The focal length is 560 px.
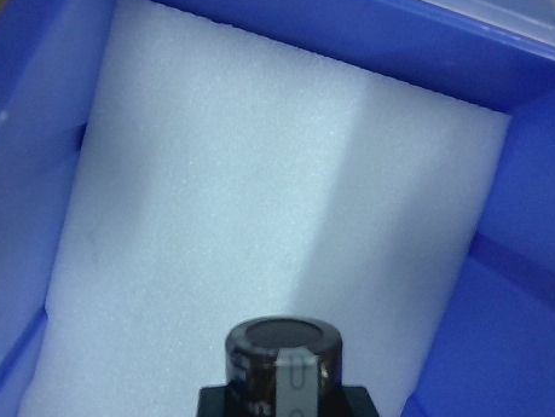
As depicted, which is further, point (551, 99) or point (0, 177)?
point (551, 99)

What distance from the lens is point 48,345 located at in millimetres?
265

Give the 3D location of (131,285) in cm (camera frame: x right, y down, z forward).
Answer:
(-7.0, 3.7, 26.2)

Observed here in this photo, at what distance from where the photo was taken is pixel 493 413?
0.799 ft

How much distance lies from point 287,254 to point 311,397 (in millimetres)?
129

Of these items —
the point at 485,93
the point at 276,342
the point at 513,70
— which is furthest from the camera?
the point at 485,93

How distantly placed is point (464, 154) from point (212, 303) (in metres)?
0.141

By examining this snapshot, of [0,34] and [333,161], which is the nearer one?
[0,34]

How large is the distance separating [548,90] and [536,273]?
0.255 feet

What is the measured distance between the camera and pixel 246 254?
0.872ft

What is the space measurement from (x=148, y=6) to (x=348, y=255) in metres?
0.147

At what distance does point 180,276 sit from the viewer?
0.866ft

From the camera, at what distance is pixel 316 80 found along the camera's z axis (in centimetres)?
25.4

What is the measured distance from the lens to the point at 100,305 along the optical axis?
0.263m

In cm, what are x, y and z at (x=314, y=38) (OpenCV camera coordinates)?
(1.6, -7.3, 24.2)

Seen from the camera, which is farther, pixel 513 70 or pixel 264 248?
pixel 264 248

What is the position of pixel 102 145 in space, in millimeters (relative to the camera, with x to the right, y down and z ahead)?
(-79, -28, 248)

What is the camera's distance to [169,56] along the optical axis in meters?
0.245

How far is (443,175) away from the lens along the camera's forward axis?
27.2 cm

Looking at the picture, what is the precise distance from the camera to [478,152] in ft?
0.894

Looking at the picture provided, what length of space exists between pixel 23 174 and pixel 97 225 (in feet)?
0.267

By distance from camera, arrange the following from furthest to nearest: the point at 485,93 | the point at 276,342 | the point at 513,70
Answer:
the point at 485,93 > the point at 513,70 > the point at 276,342

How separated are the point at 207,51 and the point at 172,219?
0.255 ft
